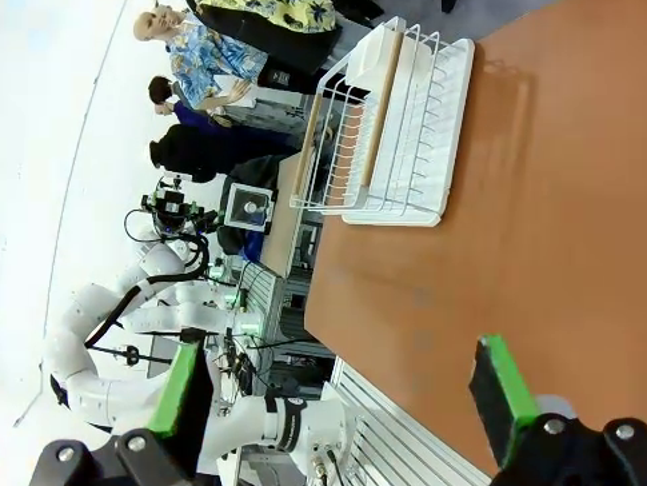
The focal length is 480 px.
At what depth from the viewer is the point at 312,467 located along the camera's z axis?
1085mm

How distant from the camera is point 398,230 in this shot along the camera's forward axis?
2.808 ft

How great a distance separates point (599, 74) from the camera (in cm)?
45.3

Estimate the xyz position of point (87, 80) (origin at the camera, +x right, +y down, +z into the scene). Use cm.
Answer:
(-260.8, -175.0, 465.2)

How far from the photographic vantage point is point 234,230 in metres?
2.849

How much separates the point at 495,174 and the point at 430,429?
0.363 meters

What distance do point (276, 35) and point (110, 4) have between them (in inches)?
154.44

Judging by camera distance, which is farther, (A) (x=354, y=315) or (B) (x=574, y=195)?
(A) (x=354, y=315)

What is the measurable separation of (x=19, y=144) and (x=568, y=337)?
548.8cm

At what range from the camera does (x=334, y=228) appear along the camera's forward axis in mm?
1172

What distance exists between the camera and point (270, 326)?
215.0 cm

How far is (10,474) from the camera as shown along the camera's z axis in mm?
2827

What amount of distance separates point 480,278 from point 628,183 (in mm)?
246

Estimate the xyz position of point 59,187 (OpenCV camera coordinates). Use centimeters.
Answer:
(-288.6, -58.4, 470.0)

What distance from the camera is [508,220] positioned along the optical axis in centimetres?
57.1

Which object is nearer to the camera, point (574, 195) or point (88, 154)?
point (574, 195)

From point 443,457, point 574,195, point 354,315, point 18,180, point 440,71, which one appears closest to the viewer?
point 574,195

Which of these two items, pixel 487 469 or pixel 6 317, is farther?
pixel 6 317

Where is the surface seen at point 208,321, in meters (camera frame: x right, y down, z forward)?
(-0.529, 0.359, 2.161)

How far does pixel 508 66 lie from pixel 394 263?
15.40 inches

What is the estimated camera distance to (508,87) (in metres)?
0.611

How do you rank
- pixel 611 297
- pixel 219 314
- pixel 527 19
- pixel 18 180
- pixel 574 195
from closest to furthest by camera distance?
pixel 611 297 < pixel 574 195 < pixel 527 19 < pixel 219 314 < pixel 18 180

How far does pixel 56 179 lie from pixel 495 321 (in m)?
5.225
